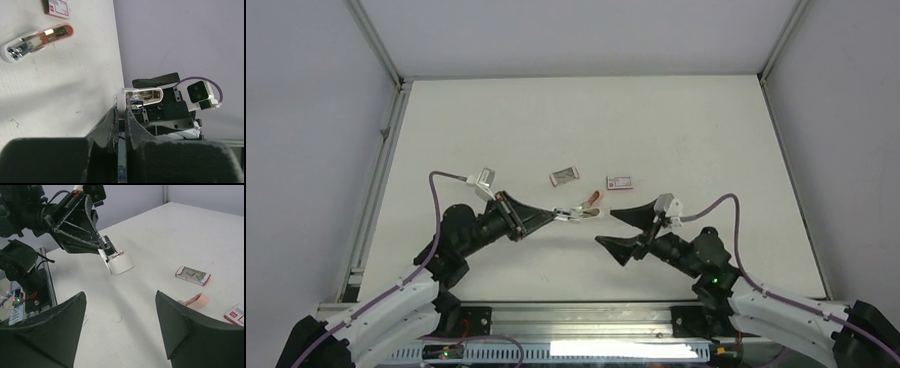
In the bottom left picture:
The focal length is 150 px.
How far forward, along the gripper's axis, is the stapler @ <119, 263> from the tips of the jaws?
5.0 cm from the fingertips.
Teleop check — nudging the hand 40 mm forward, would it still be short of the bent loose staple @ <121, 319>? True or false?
True.
